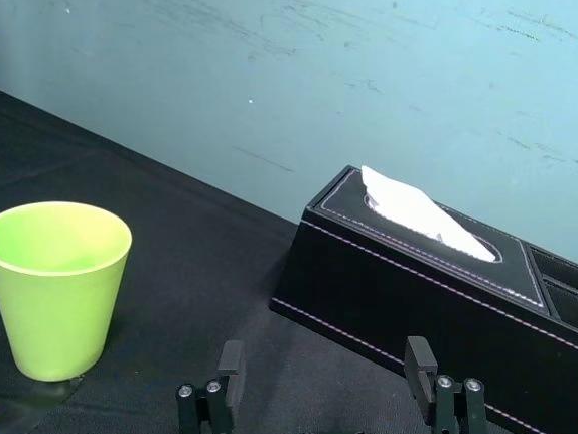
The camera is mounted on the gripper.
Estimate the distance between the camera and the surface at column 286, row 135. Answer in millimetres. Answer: 691 mm
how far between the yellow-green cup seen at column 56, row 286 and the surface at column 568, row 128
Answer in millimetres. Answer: 634 mm
